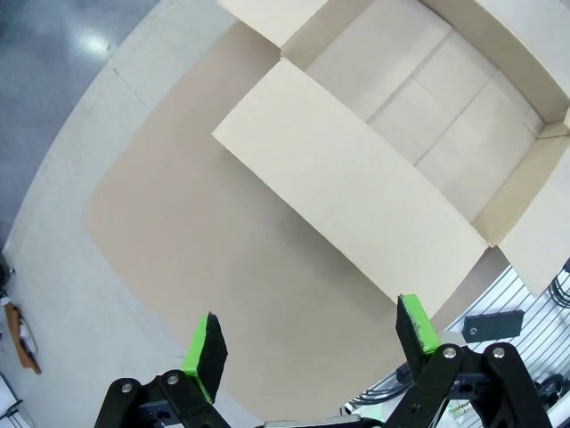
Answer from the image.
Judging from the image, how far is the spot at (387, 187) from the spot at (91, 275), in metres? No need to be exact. 1.79
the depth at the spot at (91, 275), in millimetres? 1611
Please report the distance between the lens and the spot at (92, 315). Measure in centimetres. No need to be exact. 164
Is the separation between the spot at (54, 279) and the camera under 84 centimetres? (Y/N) N
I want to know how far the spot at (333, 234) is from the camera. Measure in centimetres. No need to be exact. 35
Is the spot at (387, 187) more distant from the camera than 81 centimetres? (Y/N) N
